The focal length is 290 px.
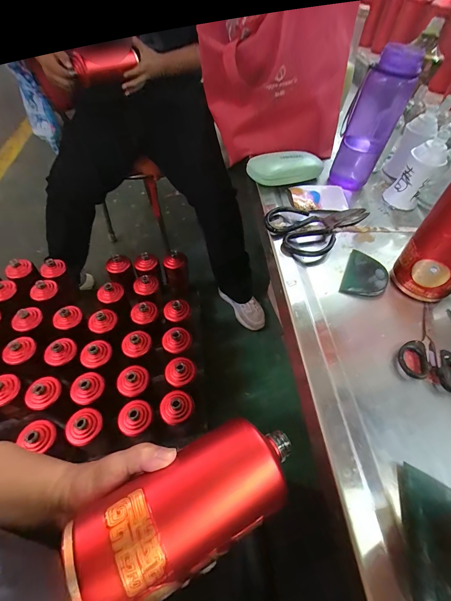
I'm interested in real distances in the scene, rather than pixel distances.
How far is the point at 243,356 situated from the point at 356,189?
70.8 centimetres

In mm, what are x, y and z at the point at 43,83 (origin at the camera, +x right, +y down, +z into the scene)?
(-457, -542, 714)

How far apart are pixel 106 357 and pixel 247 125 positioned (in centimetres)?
63.7

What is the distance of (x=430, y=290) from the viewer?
365mm

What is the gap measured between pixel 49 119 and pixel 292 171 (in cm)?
73.4

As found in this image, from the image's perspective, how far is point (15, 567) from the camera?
0.159 metres

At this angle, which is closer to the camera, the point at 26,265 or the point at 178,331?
the point at 178,331

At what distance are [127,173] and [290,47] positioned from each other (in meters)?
0.625

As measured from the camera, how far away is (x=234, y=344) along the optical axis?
1103 millimetres

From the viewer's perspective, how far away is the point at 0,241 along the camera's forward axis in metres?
1.281

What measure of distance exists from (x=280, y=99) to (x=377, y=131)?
0.560ft

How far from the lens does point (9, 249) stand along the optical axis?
4.244 feet

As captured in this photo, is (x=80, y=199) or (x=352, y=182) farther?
(x=80, y=199)

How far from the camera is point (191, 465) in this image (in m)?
0.243

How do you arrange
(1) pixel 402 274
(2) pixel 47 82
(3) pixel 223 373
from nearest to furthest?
(1) pixel 402 274
(2) pixel 47 82
(3) pixel 223 373

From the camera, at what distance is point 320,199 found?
0.498m

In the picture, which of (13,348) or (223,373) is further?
(223,373)

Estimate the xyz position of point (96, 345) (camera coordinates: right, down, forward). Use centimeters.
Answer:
(-34.0, 12.0, 75.2)

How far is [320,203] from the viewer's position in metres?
0.493

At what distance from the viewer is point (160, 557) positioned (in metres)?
0.197

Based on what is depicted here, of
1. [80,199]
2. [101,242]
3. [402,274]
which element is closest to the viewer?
[402,274]

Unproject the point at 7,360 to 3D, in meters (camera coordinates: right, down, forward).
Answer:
(-0.559, 0.153, 0.731)

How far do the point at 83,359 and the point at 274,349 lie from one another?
626 millimetres
